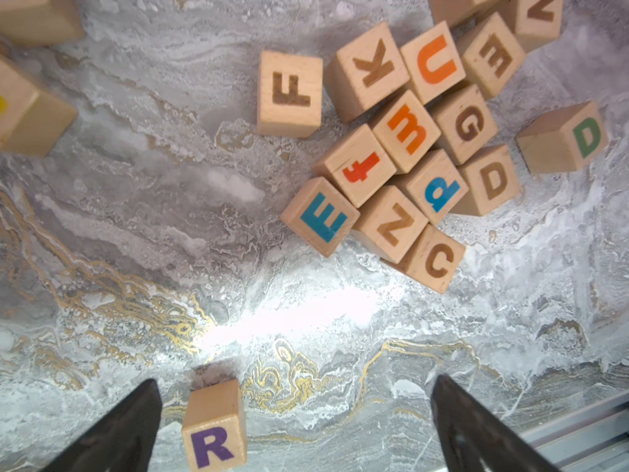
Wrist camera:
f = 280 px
**Estimate the real-world distance between the spot at [141, 233] and the spot at [78, 232]. Measure in centimetres. No need to be exact. Spell it out.**
three centimetres

**Estimate the real-world distance between the spot at [480, 251] and the spot at [247, 147]. Measure in centimetres. No need to be exact. Spell it out.**
eighteen centimetres

**Estimate the real-world distance between the spot at [576, 196] and the spot at [372, 326]. Measure in centimetres. No need to be exact. Spell it out.**
nineteen centimetres

**Camera distance of the spot at [576, 196], in centimetres? No need to be exact. Spell it out.**
twenty-three centimetres

**Would you say the spot at [141, 233] sits under 9 centimetres away from the camera?**
no

**Is the gap between the camera and the spot at [372, 326] smaller than 10 centimetres?**
no

**What distance is the spot at [198, 95] from the camera at, in centimetres? No need to be exact. Spell it out.**
fifteen centimetres

**What's the front-to-back distance from the spot at [247, 147] to the spot at [480, 251], relative to the camera, in centimetres? No need to be exact. Spell it out.**
five centimetres

